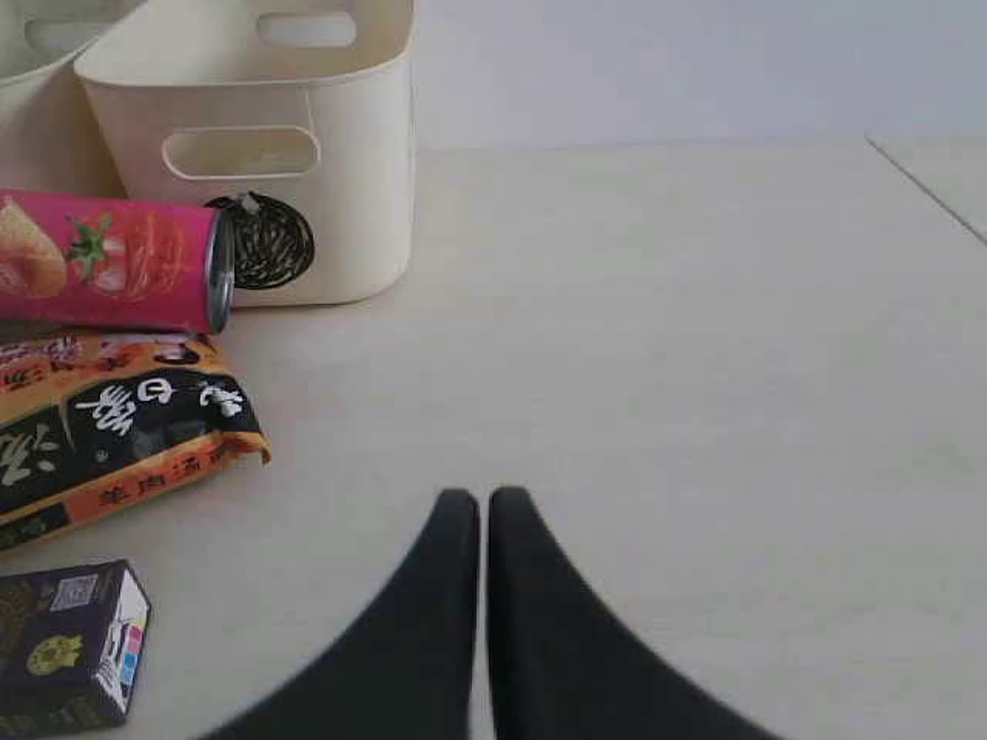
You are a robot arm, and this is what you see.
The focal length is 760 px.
Is the purple box at (62, 642) positioned to the left or right of the gripper in this frame?
(1) right
(2) left
-> (2)
Straight-line distance, gripper fingertips to the orange-black bag at (117, 432)?
(1) 17.5 cm
(2) 25.7 cm
-> (2)
Suppose you drive the end effector forward by 7.7 cm. Would you still come up short of the purple box at (62, 642)?
(1) No
(2) Yes
-> (2)
